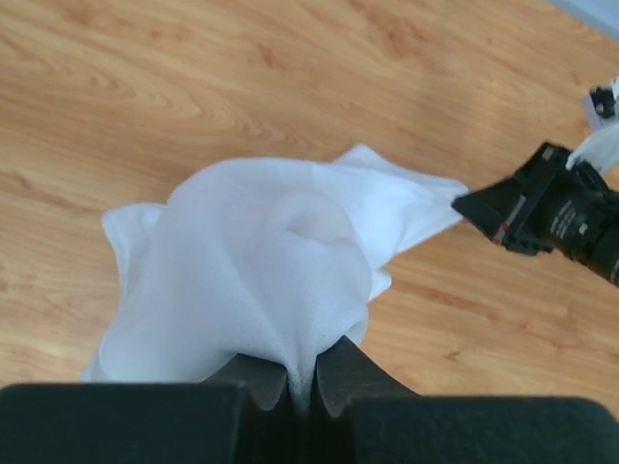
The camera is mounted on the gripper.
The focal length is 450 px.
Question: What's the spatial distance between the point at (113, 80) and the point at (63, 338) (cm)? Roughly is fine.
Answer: approximately 25 cm

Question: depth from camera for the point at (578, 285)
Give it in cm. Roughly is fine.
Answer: approximately 59 cm

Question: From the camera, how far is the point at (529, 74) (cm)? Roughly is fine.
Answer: approximately 60 cm

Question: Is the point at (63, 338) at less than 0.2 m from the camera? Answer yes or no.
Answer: no

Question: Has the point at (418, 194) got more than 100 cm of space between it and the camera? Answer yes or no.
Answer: no

